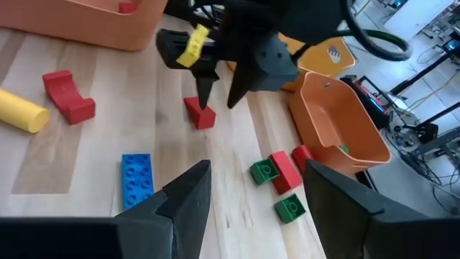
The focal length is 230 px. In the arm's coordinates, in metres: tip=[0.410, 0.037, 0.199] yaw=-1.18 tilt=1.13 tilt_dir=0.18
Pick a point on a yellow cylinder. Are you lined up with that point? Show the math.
Yellow cylinder: at (26, 115)
Spot straight below the gripper: below the image
Gap right in the image ≈ -0.179 m
Gap up in the image ≈ 0.113 m
Image right, in the arm's axes = (cos(yaw), sin(yaw)) = (cos(-1.18), sin(-1.18)) = (0.381, -0.925)
Image up, in the arm's axes = (-sin(yaw), cos(yaw)) = (0.925, 0.381)
Move = gap right * image right + gap up * image up = -0.179 * (0.381, -0.925) + 0.113 * (0.925, 0.381) = (0.036, 0.209) m
Goal = tip + move = (0.410, 0.037) + (0.036, 0.209) = (0.446, 0.246) m
Length of the move = sqrt(0.036^2 + 0.209^2) = 0.212 m
Lined up (within 0.02 m)? 0.212 >= 0.02, so no
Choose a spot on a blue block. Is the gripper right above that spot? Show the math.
Blue block: at (136, 165)
Spot straight below the gripper: below the image
Gap right in the image ≈ -0.058 m
Gap up in the image ≈ 0.091 m
Image right, in the arm's axes = (cos(yaw), sin(yaw)) = (cos(-1.18), sin(-1.18)) = (0.381, -0.925)
Image up, in the arm's axes = (-sin(yaw), cos(yaw)) = (0.925, 0.381)
Move = gap right * image right + gap up * image up = -0.058 * (0.381, -0.925) + 0.091 * (0.925, 0.381) = (0.062, 0.088) m
Goal = tip + move = (0.410, 0.037) + (0.062, 0.088) = (0.472, 0.125) m
Length of the move = sqrt(0.062^2 + 0.088^2) = 0.108 m
Lined up (within 0.02 m)? 0.108 >= 0.02, so no
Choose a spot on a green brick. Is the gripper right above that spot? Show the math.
Green brick: at (290, 208)
Spot straight below the gripper: below the image
Gap right in the image ≈ 0.157 m
Gap up in the image ≈ 0.079 m
Image right, in the arm's axes = (cos(yaw), sin(yaw)) = (cos(-1.18), sin(-1.18)) = (0.381, -0.925)
Image up, in the arm's axes = (-sin(yaw), cos(yaw)) = (0.925, 0.381)
Move = gap right * image right + gap up * image up = 0.157 * (0.381, -0.925) + 0.079 * (0.925, 0.381) = (0.133, -0.115) m
Goal = tip + move = (0.410, 0.037) + (0.133, -0.115) = (0.543, -0.078) m
Length of the move = sqrt(0.133^2 + (-0.115)^2) = 0.176 m
Lined up (within 0.02 m)? 0.176 >= 0.02, so no
